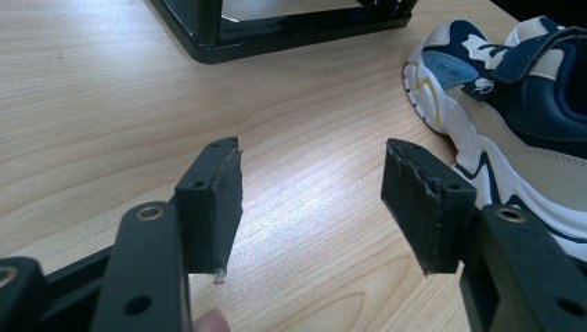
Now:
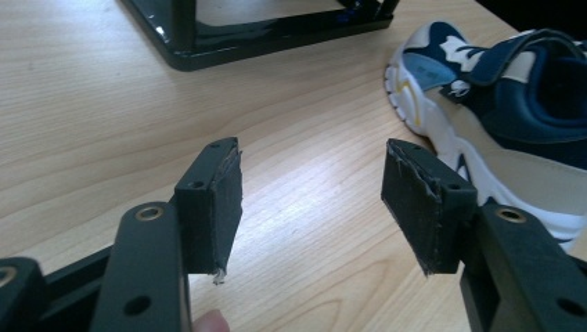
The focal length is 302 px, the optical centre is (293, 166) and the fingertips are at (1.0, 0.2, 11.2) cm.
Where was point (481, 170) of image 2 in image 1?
[504, 168]
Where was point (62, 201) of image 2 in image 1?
[88, 188]
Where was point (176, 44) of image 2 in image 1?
[200, 37]
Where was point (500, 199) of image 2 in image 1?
[525, 198]
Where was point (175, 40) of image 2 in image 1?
[198, 33]
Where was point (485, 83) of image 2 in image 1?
[510, 80]
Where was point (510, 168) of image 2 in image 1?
[535, 166]
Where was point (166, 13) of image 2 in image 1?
[191, 5]
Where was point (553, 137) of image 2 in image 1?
[583, 135]
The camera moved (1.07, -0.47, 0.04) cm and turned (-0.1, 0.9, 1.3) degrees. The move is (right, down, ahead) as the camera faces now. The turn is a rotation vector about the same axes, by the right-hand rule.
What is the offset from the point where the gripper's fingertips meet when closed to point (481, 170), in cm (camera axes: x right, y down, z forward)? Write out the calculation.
Same point in image 1: (504, 168)
Lens distortion: small
With the camera's turn undone = (504, 168) rotated by (0.1, -0.9, -1.3) degrees = (497, 163)
Shift in x = 497 - 481 = 16 px
Pixels from centre = 497 - 293 = 204 px
Depth = (focal length * move right - pixels from centre * move ahead) / shift = (302 * 1.07 - 204 * 0.04) / 16 = (323.14 - 8.16) / 16 = 314.98 / 16 = 19.7 cm
Right of the camera = (x - centre x) * depth / focal length = (481 - 293) * 19.7 / 302 = 12.3 cm
Down from the camera = (y - centre y) * depth / focal length = (170 - 166) * 19.7 / 302 = 0.3 cm
Offset = (right, down, depth) - fingertips = (12.3, 0.3, 19.7) - (1.0, 0.2, 11.2) = (11.3, 0.1, 8.5) cm
If I closed now, would that point be between the fingertips? no
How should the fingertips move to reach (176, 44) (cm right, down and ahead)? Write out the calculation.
Same point in image 1: (200, 37)
Lens distortion: small
With the camera's turn undone = (200, 37) rotated by (0.1, -0.9, -1.3) degrees = (192, 38)
Shift in x = 192 - 176 = 16 px
Pixels from centre = 192 - 293 = -101 px
Depth = (focal length * move right - pixels from centre * move ahead) / shift = (302 * 1.07 - (-101) * 0.04) / 16 = (323.14 - (-4.04)) / 16 = 327.18 / 16 = 20.4 cm
Right of the camera = (x - centre x) * depth / focal length = (176 - 293) * 20.4 / 302 = -7.9 cm
Down from the camera = (y - centre y) * depth / focal length = (44 - 166) * 20.4 / 302 = -8.2 cm
Offset = (right, down, depth) - fingertips = (-7.9, -8.2, 20.4) - (1.0, 0.2, 11.2) = (-8.9, -8.4, 9.2) cm
If I closed now, would that point be between the fingertips? no
